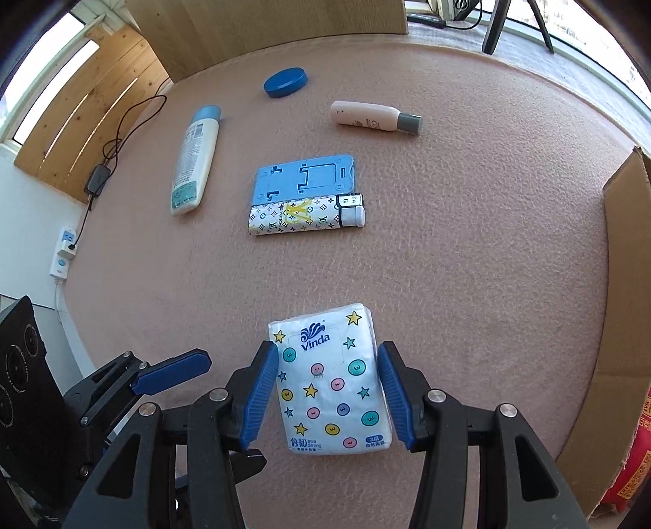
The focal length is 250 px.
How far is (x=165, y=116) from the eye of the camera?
0.322m

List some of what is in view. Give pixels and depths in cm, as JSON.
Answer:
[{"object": "blue lid", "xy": [285, 81], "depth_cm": 20.8}, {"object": "blue plastic holder", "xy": [305, 177], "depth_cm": 17.1}, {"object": "small cream tube", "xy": [372, 116], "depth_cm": 15.7}, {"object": "pink mat", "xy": [468, 244], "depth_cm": 13.4}, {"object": "Vinda tissue pack", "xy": [329, 378], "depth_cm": 11.3}, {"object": "patterned lighter", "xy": [305, 217], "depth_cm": 15.8}]

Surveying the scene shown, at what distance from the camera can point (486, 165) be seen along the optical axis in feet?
0.456

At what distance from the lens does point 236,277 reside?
176mm

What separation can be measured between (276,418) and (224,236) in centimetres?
14.2

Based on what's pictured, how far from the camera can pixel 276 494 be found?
0.129 m

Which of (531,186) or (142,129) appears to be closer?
(531,186)

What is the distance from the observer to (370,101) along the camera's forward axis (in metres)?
0.181

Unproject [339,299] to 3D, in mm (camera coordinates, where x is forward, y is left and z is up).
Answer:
(150, -7, -10)

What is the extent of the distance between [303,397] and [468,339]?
94 mm

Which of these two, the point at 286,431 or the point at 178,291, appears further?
the point at 178,291

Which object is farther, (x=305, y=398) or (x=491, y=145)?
(x=491, y=145)

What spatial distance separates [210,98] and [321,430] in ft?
1.406

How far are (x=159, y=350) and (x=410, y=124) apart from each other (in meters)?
0.280

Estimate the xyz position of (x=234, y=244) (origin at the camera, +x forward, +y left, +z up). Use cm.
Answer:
(18.4, 7.1, 2.9)

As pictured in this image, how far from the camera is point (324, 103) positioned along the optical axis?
0.195 metres

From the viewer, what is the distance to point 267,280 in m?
0.167

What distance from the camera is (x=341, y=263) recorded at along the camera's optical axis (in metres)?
0.155
